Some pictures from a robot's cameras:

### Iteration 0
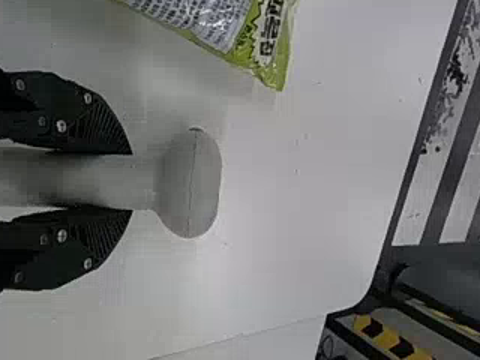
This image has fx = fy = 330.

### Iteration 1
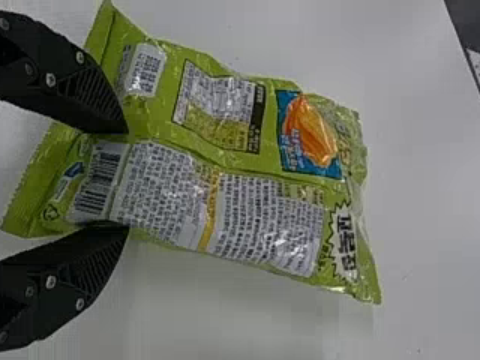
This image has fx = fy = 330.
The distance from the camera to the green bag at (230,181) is 0.20 m.
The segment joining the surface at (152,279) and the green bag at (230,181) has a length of 0.08 m.
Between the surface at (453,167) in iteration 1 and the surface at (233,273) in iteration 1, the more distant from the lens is the surface at (453,167) in iteration 1.
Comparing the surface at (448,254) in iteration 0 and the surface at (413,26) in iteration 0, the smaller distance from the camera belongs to the surface at (413,26) in iteration 0.
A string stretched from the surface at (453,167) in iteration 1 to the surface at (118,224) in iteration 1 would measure 0.38 m.
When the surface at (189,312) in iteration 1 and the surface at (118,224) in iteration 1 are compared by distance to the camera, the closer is the surface at (118,224) in iteration 1.
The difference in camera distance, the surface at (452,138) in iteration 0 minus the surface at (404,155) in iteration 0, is 1.81 m.
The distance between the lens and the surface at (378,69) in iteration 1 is 0.40 m.
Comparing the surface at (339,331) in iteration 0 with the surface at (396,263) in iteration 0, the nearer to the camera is the surface at (339,331) in iteration 0.
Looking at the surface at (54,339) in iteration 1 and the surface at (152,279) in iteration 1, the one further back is the surface at (152,279) in iteration 1.
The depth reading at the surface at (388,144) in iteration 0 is 0.42 m.
